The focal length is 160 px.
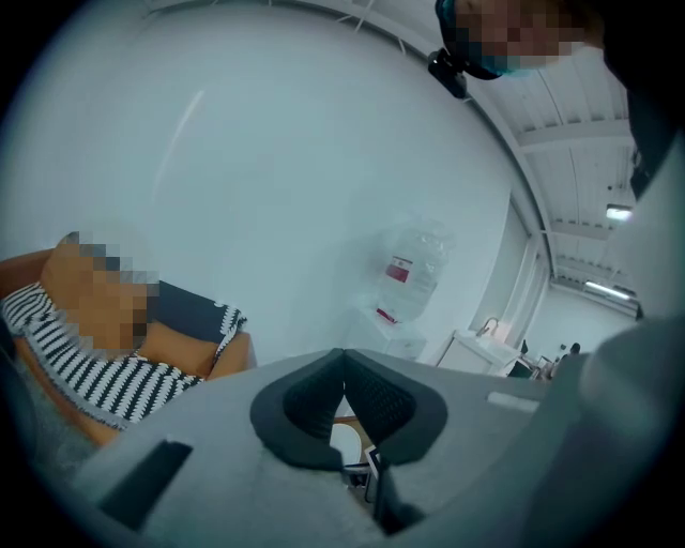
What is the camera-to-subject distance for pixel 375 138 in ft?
2.36

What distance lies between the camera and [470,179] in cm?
96.4

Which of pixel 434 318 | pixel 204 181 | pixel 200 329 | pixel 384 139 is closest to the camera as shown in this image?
pixel 204 181

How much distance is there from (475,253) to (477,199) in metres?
0.45

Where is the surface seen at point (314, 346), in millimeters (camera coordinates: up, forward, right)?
(-436, 886, -171)

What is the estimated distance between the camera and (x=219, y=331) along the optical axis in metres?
0.64

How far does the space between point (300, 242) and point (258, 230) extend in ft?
0.66

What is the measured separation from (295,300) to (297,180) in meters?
0.58

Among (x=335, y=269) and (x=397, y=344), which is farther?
(x=335, y=269)

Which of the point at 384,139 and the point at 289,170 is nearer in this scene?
the point at 289,170

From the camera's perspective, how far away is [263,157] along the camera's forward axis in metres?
0.61

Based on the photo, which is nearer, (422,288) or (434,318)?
(422,288)

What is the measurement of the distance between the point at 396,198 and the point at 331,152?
1.376 feet

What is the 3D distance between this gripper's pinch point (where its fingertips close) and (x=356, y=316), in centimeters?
77.4

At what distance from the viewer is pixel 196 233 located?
1.952ft

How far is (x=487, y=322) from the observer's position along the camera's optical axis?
1.41 meters

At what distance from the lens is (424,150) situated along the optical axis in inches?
31.79

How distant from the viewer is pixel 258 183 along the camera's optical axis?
631mm

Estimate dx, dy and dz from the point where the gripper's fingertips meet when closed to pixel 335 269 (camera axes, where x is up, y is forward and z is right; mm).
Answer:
(67, 709, -48)

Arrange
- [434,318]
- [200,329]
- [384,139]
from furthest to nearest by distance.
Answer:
1. [434,318]
2. [384,139]
3. [200,329]

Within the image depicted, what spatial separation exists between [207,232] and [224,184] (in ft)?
0.78

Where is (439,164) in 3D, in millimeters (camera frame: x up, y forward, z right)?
(710, 857, 631)

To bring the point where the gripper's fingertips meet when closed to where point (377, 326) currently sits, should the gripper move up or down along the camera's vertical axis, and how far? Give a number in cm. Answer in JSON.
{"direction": "down", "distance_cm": 19.6}

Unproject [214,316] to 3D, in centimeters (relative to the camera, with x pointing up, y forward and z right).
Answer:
(-21.4, 64.2, -61.8)

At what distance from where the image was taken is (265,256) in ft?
2.34

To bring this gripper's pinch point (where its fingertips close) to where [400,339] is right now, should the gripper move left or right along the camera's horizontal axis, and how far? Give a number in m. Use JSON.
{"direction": "right", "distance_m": 0.241}

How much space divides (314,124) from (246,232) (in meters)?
0.62
